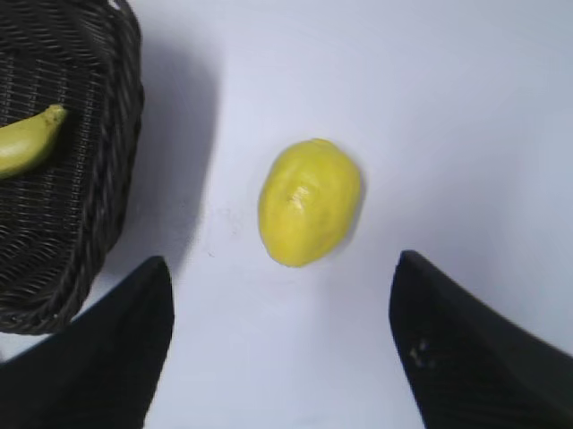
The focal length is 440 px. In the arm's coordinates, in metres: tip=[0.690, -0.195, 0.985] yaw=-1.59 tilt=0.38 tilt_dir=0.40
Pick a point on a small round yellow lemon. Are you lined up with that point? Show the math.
Small round yellow lemon: pixel (309, 202)
Spot straight below the gripper: (319, 220)
Gap right in the picture ≈ -0.006 m
Gap up in the picture ≈ 0.011 m
Picture right, in the arm's axes = (cos(yaw), sin(yaw)) = (cos(-1.59), sin(-1.59)) = (-0.019, -1.000)
Picture up, in the arm's axes = (-sin(yaw), cos(yaw)) = (1.000, -0.019)
Move = gap right * picture right + gap up * picture up = -0.006 * (-0.019, -1.000) + 0.011 * (1.000, -0.019) = (0.011, 0.006) m
New position = tip + move = (0.690, -0.195) + (0.011, 0.006) = (0.701, -0.189) m
Length of the move = sqrt(0.011^2 + 0.006^2) = 0.013 m
Lined up (within 0.02 m)? 0.013 < 0.02, so yes
